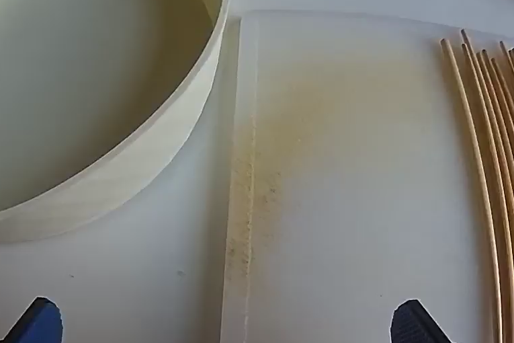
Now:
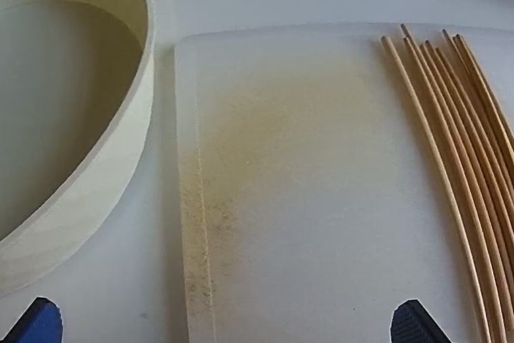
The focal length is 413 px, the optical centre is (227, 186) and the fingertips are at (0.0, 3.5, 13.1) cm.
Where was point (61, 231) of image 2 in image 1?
[113, 183]
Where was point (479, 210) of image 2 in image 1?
[510, 222]
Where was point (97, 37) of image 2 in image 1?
[167, 1]
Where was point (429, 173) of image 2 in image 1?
[469, 179]
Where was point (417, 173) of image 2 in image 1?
[458, 176]
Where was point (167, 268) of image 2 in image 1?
[209, 230]
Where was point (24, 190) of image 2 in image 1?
[78, 139]
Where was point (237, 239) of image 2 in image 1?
[280, 212]
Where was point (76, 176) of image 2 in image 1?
[137, 135]
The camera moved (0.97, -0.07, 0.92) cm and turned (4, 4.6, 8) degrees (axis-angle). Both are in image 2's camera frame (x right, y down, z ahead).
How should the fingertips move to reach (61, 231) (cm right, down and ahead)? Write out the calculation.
Same point in image 1: (113, 183)
Lens distortion: too large to triangulate
Depth ≈ 18.9 cm
Right of the camera ≈ -8.1 cm
Down from the camera ≈ 2.2 cm
From the fingertips = (right, down, depth) - fingertips = (-8.1, 2.2, 18.9) - (0.0, 3.5, 13.1) = (-8.1, -1.3, 5.8) cm
Between the fingers? no
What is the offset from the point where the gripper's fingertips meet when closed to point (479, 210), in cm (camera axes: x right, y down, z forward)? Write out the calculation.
Same point in image 1: (510, 222)
Lens distortion: too large to triangulate
Depth ≈ 21.9 cm
Right of the camera ≈ 15.5 cm
Down from the camera ≈ 1.5 cm
From the fingertips = (right, down, depth) - fingertips = (15.5, 1.5, 21.9) - (0.0, 3.5, 13.1) = (15.5, -2.0, 8.8) cm
Between the fingers? no
